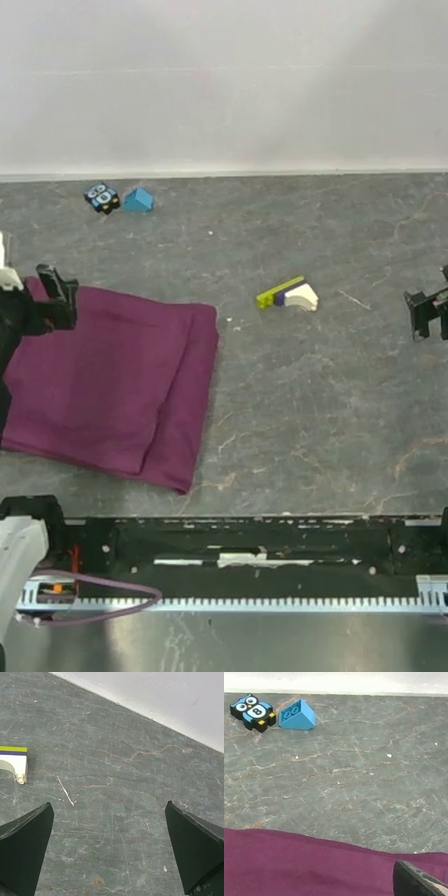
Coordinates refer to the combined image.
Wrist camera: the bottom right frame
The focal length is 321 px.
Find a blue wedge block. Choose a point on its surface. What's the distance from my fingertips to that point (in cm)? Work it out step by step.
Where the fingertips would meet: pixel (299, 869), depth ≈ 14.9 cm
Blue wedge block: pixel (295, 715), depth ≈ 52.1 cm
Ahead = object depth - fingertip depth = 52.1 - 14.9 = 37.2 cm
Right of the fingertips ≈ -1.1 cm
Down from the fingertips ≈ -20.4 cm
Straight-line distance = sqrt(ahead^2 + right^2 + down^2) = sqrt(37.2^2 + (-1.1)^2 + (-20.4)^2) = 42.4 cm
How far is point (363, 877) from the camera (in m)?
0.348
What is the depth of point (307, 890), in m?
0.342
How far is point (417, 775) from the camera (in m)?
0.525
